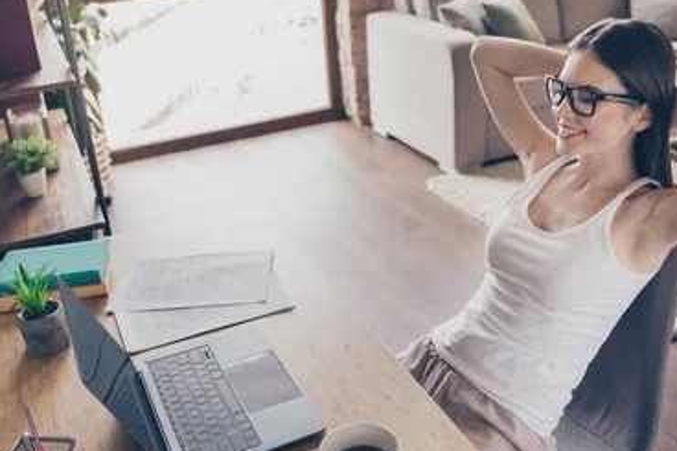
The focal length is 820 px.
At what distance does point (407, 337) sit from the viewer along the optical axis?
2.68 m

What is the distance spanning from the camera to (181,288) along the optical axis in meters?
1.51

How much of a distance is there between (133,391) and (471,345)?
2.06ft

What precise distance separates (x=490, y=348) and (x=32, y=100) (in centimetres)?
202

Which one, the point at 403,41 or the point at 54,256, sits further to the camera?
the point at 403,41

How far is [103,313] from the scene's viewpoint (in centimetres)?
146

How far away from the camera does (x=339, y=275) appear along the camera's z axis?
3.09 meters

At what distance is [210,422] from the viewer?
118cm

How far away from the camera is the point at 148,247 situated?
1.67m

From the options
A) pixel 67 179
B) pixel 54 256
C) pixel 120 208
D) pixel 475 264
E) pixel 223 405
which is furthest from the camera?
pixel 120 208

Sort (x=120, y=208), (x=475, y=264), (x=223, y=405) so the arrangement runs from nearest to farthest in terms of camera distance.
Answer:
(x=223, y=405)
(x=475, y=264)
(x=120, y=208)

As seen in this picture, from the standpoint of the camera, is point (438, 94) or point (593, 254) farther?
point (438, 94)

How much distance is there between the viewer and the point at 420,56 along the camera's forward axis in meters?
3.87

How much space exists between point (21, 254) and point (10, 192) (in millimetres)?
710

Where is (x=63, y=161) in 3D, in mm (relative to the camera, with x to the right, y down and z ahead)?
(-835, -196, 2491)

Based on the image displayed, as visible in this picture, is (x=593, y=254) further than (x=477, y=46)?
No

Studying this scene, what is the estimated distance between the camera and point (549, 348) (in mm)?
1408

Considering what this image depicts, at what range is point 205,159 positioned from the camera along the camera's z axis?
4.31m

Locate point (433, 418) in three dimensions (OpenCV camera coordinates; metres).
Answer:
(0.13, 0.27, 1.15)

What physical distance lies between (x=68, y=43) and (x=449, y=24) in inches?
88.5

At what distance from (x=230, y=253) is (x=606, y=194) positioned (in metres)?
0.71

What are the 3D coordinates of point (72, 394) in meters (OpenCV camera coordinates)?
(-0.40, 0.26, 1.26)

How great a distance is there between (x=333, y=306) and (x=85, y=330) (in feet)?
1.64
